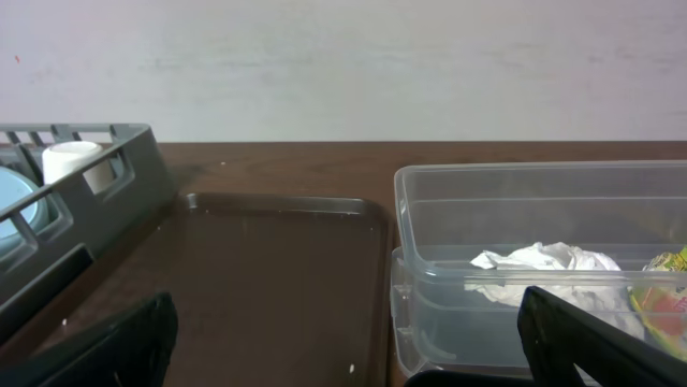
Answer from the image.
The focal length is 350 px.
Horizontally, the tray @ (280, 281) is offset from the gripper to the left.
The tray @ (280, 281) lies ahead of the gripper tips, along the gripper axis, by 195 mm.
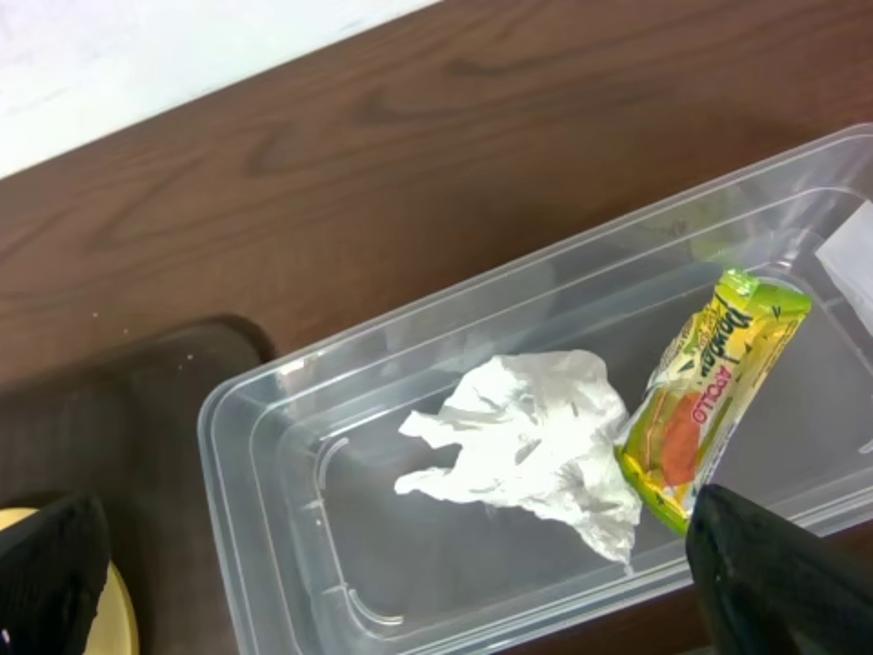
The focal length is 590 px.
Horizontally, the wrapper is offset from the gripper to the right.
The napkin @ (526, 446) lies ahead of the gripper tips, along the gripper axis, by 168 mm.
